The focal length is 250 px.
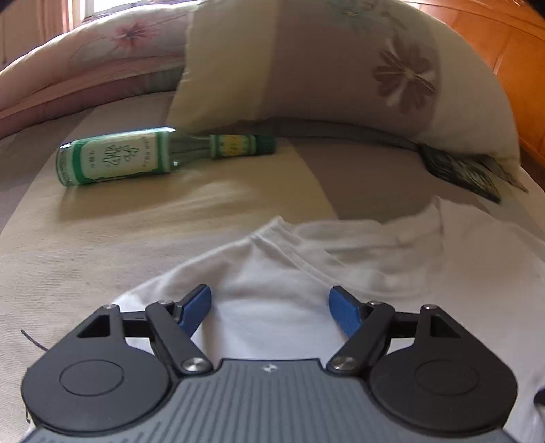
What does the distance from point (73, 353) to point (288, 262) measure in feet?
0.46

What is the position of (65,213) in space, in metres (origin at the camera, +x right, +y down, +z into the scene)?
(-0.197, -0.016, 0.187)

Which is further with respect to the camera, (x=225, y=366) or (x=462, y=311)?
(x=462, y=311)

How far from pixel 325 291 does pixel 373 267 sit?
43mm

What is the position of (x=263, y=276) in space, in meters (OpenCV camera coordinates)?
(-0.004, 0.031, 0.164)

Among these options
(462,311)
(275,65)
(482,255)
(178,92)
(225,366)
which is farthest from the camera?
(178,92)

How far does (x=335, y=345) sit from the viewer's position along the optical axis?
134 millimetres

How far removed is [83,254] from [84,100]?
44.6 cm

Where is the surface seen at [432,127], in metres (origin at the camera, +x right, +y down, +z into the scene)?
(0.237, -0.149, 0.291)

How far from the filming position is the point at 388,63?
0.792ft

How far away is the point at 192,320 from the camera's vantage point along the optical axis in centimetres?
11.1

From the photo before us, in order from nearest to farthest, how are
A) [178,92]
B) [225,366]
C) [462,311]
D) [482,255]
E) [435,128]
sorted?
[225,366] < [462,311] < [482,255] < [178,92] < [435,128]

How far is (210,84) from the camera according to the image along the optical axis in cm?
24.8

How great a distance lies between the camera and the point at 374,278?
166 millimetres

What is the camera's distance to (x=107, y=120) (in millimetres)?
341

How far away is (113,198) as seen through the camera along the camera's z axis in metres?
0.21

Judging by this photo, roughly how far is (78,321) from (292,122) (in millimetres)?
301

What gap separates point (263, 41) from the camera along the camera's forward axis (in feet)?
0.73

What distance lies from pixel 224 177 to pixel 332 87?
0.543 feet

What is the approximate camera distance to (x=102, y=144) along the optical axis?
0.20 metres

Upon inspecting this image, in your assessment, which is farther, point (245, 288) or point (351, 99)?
point (351, 99)

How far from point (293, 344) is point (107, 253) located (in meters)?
0.15

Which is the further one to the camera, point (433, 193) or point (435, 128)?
point (435, 128)
